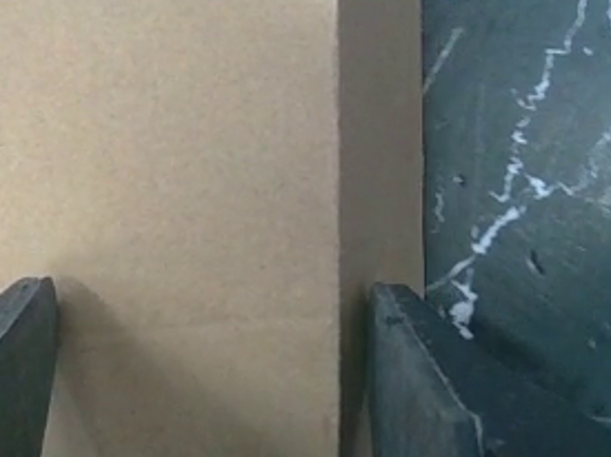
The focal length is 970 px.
[request] How far does the surface at <278, 305> lie from the point of view of this shot?
[reply] Roughly 13.6 cm from the viewpoint.
[request] How far does the surface at <565, 76> lie from the point of view of this shot?
[reply] Roughly 18.6 cm from the viewpoint.
[request] How far does the surface at <349, 360> lie from the point of view of this shot?
[reply] Roughly 13.7 cm from the viewpoint.
